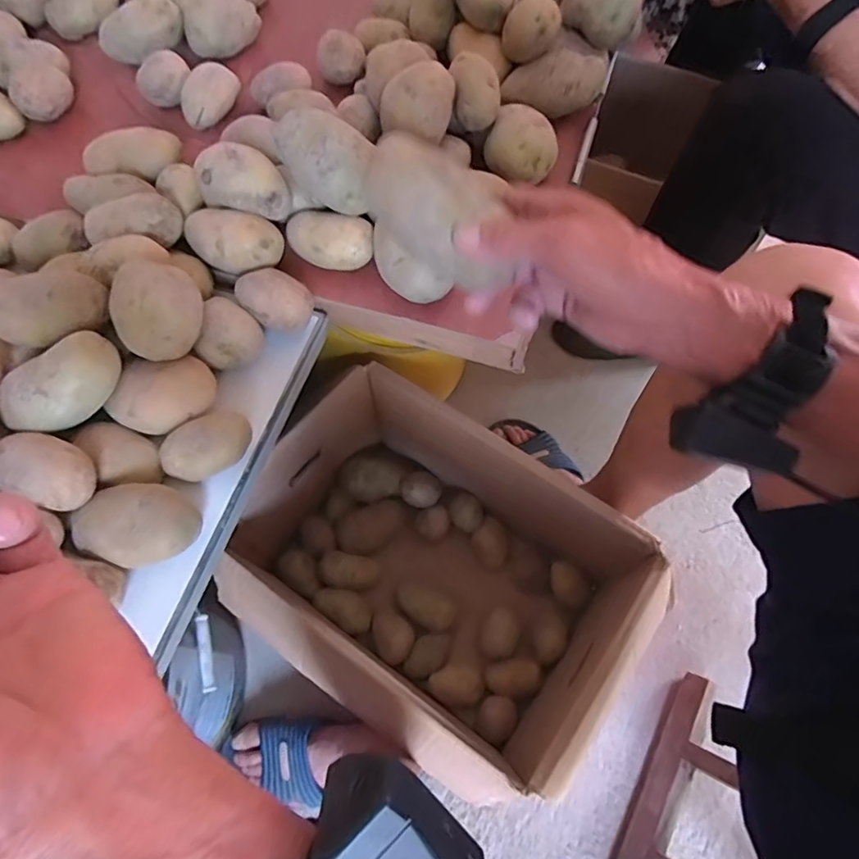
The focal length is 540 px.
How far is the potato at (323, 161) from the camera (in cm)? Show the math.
Opposite edges: (274, 123), (368, 210)
Real size ≈ 11.0 cm
Size in pixels = √((368 − 274)² + (210 − 123)²) = 128 px
Distance = focal length × real size ÷ size in pixels = 540 × 11.0 ÷ 128 = 46.4 cm
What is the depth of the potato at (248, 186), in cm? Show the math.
Opposite edges: (193, 168), (289, 191)
Real size ≈ 8.4 cm
Size in pixels = √((289 − 193)² + (191 − 168)²) = 99 px
Distance = focal length × real size ÷ size in pixels = 540 × 8.4 ÷ 99 = 45.8 cm
